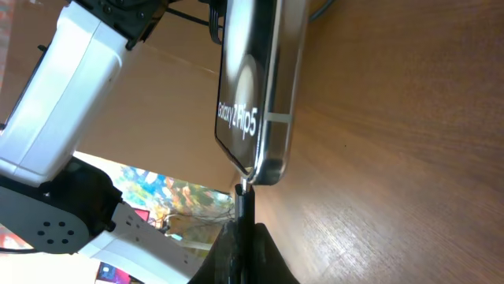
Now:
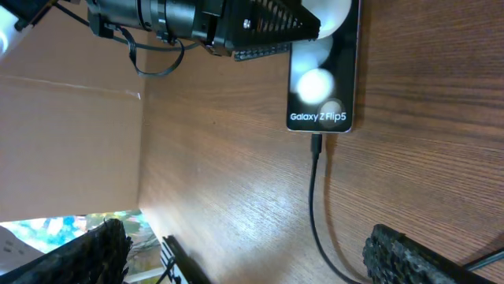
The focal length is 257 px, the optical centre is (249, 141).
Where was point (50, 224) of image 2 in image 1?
[148, 175]
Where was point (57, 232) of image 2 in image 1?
[151, 183]
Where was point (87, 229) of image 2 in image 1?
[172, 188]
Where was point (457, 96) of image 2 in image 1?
out of view
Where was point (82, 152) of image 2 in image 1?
[202, 129]
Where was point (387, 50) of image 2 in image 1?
out of view
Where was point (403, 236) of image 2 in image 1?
on the gripper
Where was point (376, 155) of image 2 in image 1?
out of view
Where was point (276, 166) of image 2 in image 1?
[418, 219]
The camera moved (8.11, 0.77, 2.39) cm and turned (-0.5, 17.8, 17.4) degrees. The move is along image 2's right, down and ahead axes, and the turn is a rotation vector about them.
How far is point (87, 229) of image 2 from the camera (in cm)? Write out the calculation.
Same point in image 1: (172, 188)
Lens distortion: small
With the camera's turn undone = (172, 188) rotated by (0.5, -17.8, -17.4) degrees = (96, 230)
Disparity in x = 96 - 87 = 9 px, too small to triangulate
Depth ≈ 211.4 cm
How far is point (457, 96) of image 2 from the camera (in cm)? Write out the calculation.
Same point in image 1: out of view, so can't triangulate
Depth ≈ 17.0 cm
